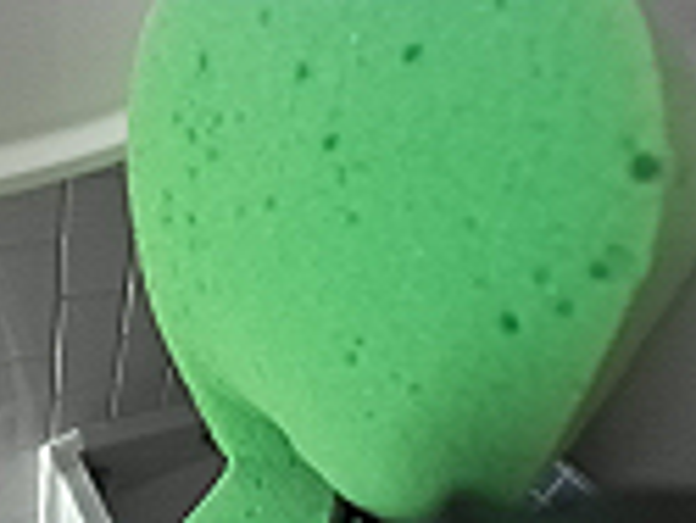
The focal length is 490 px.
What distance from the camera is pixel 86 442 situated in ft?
2.216

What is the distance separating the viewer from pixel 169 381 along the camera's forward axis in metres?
0.740

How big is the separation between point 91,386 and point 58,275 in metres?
0.199

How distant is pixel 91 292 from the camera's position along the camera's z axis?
0.571m

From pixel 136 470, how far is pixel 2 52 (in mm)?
753

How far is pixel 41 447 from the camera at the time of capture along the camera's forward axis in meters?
0.648

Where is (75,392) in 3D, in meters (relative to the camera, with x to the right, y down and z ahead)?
(-0.373, 0.179, 0.634)

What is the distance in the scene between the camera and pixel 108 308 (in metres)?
0.599

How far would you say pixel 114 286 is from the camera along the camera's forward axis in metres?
0.588

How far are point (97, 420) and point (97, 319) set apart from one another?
19.1 cm

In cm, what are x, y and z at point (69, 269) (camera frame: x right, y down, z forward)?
(-32.1, 1.0, 53.7)

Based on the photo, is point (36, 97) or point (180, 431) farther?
point (180, 431)

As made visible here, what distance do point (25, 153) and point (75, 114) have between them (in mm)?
24

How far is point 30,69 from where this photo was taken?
172mm

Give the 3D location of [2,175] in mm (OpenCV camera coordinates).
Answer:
(-124, -31, 165)

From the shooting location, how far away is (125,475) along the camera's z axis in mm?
745

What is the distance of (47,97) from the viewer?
0.579ft

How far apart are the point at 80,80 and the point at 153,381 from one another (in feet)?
2.059

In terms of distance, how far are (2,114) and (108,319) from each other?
0.493 metres

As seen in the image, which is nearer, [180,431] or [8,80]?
[8,80]

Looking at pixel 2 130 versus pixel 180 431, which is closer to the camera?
pixel 2 130
